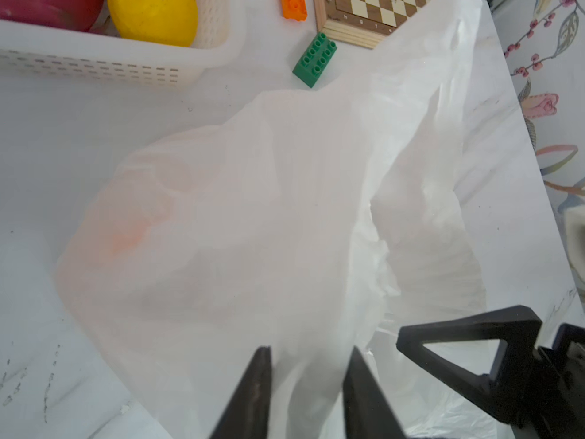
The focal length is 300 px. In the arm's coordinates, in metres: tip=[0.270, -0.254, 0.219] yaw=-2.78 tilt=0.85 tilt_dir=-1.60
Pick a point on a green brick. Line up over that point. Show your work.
Green brick: at (314, 59)
Going straight down, the gripper lands at: (305, 367)
Error right in the image ≈ 0.096 m
Error up in the image ≈ 0.288 m
Image right, in the arm's axes = (cos(yaw), sin(yaw)) = (cos(-2.78), sin(-2.78)) = (-0.935, -0.354)
Image up, in the arm's axes = (-sin(yaw), cos(yaw)) = (0.354, -0.935)
Move = error right × image right + error up × image up = 0.096 × (-0.935, -0.354) + 0.288 × (0.354, -0.935) = (0.012, -0.303) m
New position = tip + move = (0.270, -0.254) + (0.012, -0.303) = (0.282, -0.557) m
Length of the move = √(0.012² + (-0.303)²) = 0.303 m
Lined up already (within 0.02 m)? 0.303 ≥ 0.02, so no
